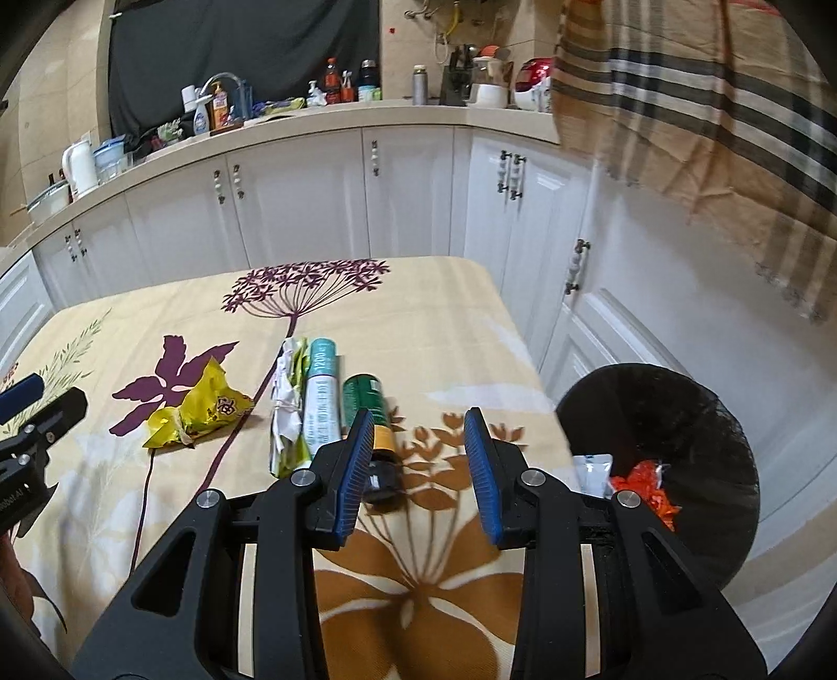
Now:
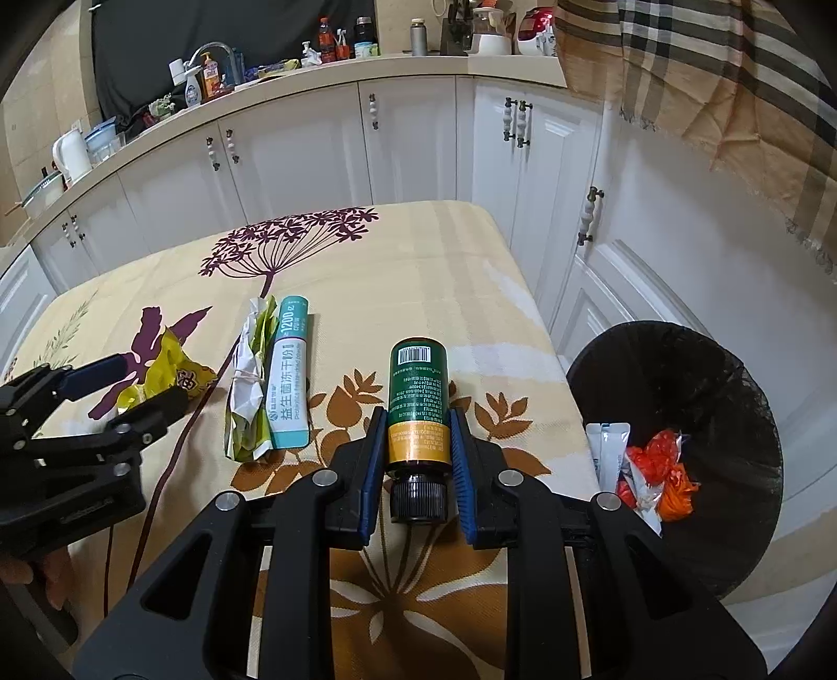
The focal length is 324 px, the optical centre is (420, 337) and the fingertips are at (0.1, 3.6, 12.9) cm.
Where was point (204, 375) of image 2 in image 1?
[244, 403]
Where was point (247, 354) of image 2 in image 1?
[286, 387]
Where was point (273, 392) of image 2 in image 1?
[310, 420]
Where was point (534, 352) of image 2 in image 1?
[527, 390]
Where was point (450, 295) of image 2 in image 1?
[454, 342]
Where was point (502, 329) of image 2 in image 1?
[499, 371]
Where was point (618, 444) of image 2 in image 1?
[601, 473]
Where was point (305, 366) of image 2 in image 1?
[336, 400]
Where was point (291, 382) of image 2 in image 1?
[326, 413]
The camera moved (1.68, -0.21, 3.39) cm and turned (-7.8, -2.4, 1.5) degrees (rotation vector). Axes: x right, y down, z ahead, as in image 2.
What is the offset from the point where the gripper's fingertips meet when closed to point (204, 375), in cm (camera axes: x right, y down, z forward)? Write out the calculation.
In image 1: (244, 403)
Lens distortion: too large to triangulate
Estimated depth ≈ 14.2 cm
Right of the camera ≈ -11.3 cm
Down from the camera ≈ 2.0 cm
From the fingertips = (right, down, depth) − fingertips = (-11.3, 2.0, 14.2) − (0.1, 3.6, 12.9) = (-11.4, -1.6, 1.3) cm
Between the fingers? no
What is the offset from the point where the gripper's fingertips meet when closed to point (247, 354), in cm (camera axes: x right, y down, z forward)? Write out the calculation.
In image 1: (286, 387)
Lens distortion: too large to triangulate
Estimated depth ≈ 14.6 cm
Right of the camera ≈ -8.7 cm
Down from the camera ≈ 0.9 cm
From the fingertips = (right, down, depth) − fingertips = (-8.7, 0.9, 14.6) − (0.1, 3.6, 12.9) = (-8.8, -2.7, 1.7) cm
Between the fingers? no
